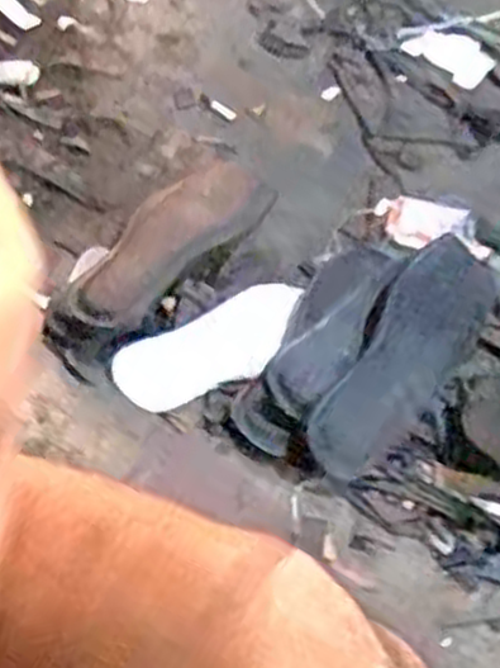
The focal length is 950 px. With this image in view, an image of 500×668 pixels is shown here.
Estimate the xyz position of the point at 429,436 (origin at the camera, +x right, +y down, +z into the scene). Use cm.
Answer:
(14.4, 8.3, 78.9)

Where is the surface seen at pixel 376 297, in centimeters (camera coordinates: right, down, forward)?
(11.2, -3.3, 86.5)

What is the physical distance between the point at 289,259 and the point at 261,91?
0.228 m

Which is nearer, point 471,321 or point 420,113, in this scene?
point 471,321

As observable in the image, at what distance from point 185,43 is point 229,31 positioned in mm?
57

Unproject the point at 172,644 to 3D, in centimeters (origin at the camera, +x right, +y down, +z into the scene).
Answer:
(-2.1, 8.1, 24.7)

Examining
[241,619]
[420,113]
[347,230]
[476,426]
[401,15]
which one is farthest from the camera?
[401,15]

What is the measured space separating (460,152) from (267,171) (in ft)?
0.673

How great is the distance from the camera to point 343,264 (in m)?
0.889

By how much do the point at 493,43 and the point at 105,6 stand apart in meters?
0.443

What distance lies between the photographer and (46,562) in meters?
0.266

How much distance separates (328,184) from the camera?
956mm

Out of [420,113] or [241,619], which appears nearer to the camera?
[241,619]

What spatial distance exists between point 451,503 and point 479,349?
0.512 feet

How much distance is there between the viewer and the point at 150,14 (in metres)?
1.059

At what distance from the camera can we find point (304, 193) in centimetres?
94.4

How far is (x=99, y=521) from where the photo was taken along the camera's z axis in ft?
0.906

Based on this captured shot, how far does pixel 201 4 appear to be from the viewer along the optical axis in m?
1.083

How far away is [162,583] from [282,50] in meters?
0.883

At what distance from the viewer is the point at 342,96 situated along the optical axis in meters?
1.036

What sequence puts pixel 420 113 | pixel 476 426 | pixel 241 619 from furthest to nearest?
1. pixel 420 113
2. pixel 476 426
3. pixel 241 619

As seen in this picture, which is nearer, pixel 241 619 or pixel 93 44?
pixel 241 619

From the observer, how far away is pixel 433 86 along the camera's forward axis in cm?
104.7
